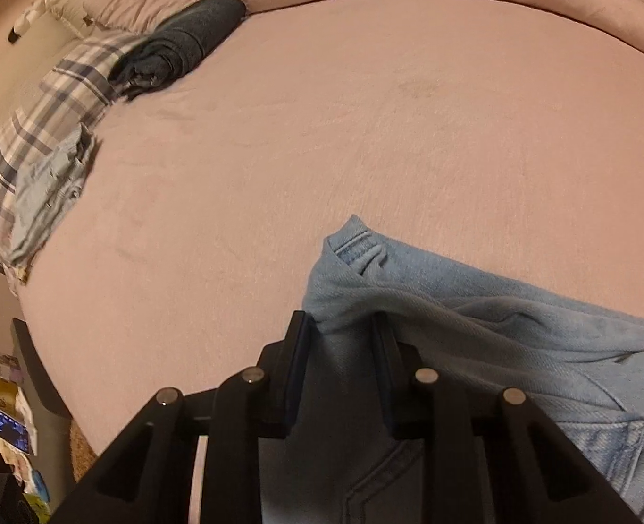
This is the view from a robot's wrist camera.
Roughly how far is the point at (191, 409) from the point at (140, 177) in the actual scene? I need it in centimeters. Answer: 27.0 cm.
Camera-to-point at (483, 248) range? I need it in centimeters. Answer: 12.6 cm.
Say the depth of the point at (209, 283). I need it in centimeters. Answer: 16.9 cm.
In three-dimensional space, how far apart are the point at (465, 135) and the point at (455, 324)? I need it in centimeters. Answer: 12.2 cm.
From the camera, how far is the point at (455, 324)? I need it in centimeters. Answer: 10.3 cm.
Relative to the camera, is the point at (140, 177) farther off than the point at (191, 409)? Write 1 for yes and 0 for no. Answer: 1
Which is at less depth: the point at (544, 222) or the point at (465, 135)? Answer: The point at (544, 222).
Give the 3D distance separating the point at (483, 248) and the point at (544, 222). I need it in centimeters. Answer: 4.1 cm.
